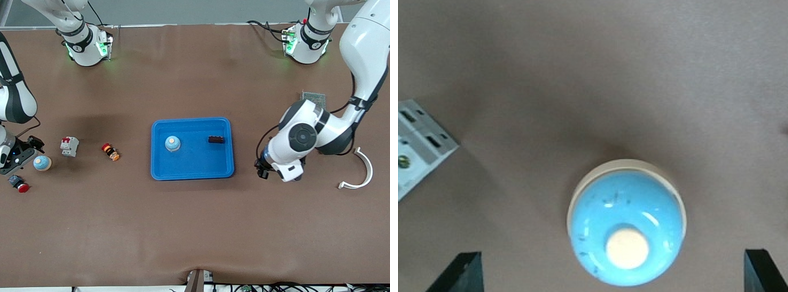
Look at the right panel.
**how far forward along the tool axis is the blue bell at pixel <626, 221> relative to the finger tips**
Approx. 48 mm.

